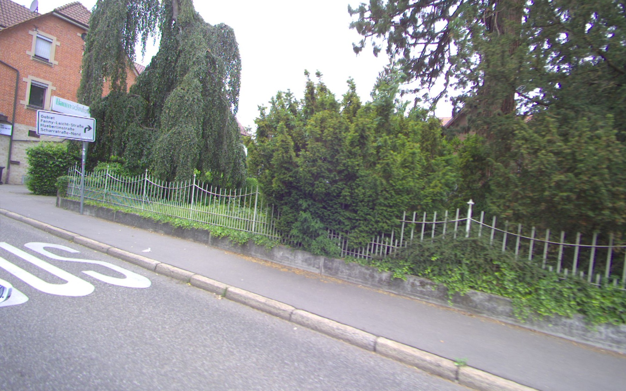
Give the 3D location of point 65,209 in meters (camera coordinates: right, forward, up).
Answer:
(-9.15, 11.84, -0.18)

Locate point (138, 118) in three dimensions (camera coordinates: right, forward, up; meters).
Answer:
(-8.27, 15.13, 3.90)

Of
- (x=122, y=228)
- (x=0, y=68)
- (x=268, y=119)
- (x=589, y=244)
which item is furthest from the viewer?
(x=0, y=68)

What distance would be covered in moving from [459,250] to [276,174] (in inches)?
149

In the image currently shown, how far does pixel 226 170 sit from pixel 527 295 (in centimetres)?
1390

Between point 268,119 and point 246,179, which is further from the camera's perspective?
point 246,179

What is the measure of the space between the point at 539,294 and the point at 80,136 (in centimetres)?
1302

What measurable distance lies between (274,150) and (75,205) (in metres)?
9.16

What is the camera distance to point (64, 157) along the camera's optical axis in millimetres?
16365

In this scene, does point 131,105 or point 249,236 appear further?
point 131,105

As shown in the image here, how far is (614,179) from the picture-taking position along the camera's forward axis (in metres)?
4.05

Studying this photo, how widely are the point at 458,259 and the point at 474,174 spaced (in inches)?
108

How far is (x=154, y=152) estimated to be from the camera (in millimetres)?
14093

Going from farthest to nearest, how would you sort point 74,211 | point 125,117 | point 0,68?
point 0,68, point 125,117, point 74,211

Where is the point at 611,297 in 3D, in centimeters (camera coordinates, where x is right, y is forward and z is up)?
(387, 419, -117)

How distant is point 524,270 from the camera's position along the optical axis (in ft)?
15.4

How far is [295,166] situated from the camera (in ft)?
20.8

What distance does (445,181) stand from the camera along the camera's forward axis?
5.40 meters

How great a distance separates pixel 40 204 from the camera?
43.0ft

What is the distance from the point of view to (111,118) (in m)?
17.5

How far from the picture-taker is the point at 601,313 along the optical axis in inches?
164

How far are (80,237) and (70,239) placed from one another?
0.26 m

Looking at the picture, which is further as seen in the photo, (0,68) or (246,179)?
(0,68)
